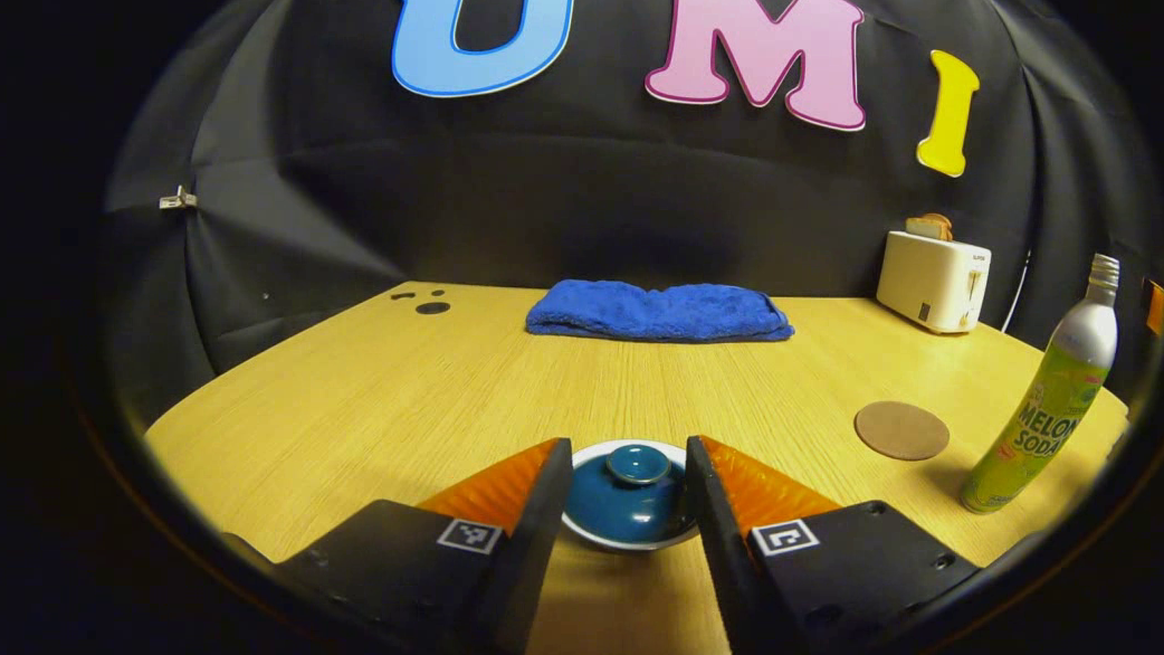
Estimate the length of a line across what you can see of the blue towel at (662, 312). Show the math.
True span ≈ 32.4 cm
Edges: (533, 308), (785, 316)
Span in the image = √((785 - 533)² + (316 - 308)²) = 252 px
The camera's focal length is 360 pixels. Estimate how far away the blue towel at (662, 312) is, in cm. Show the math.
Depth = focal length × true span / span in the image = 360 × 32.4 / 252 = 46.3 cm
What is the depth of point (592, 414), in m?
0.26
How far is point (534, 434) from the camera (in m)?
0.23
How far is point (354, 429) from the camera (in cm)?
19.0
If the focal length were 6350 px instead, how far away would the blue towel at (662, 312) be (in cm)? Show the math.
Depth = focal length × true span / span in the image = 6350 × 32.4 / 252 = 816.4 cm
